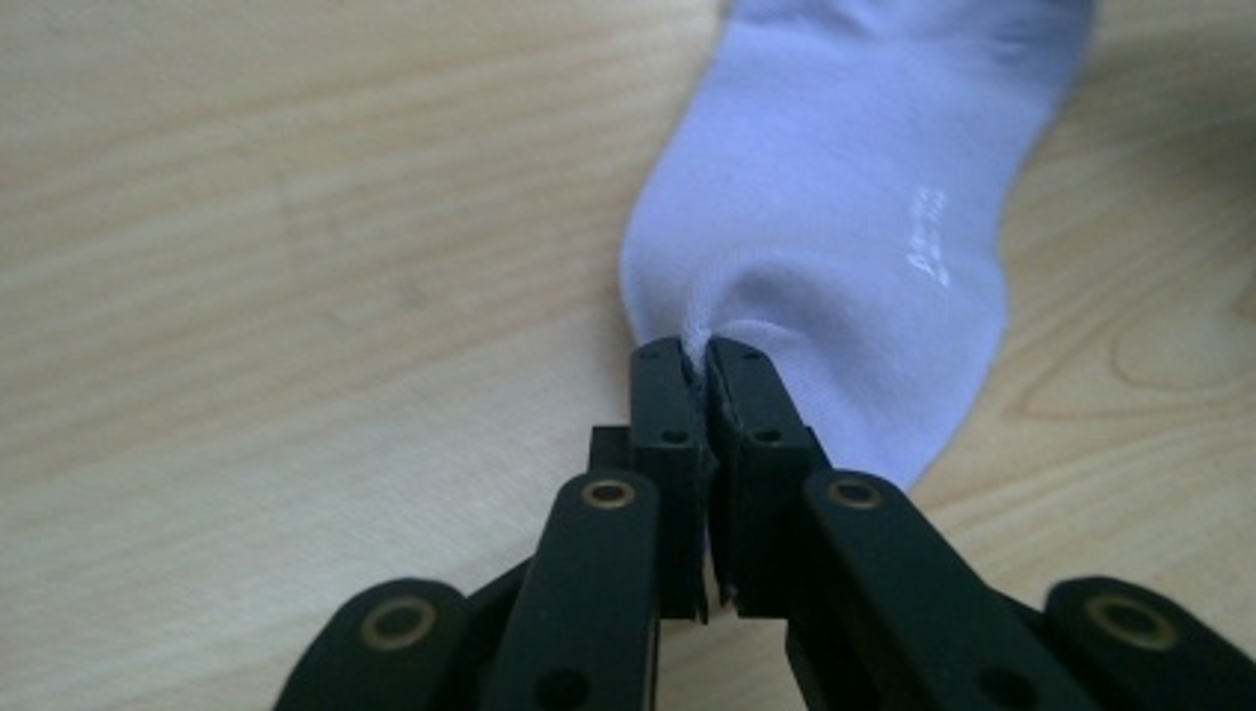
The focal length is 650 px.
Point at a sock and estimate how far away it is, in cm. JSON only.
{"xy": [813, 238], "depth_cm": 13.9}
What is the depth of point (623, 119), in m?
0.161
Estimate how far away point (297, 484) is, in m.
0.119
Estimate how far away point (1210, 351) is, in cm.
15.3
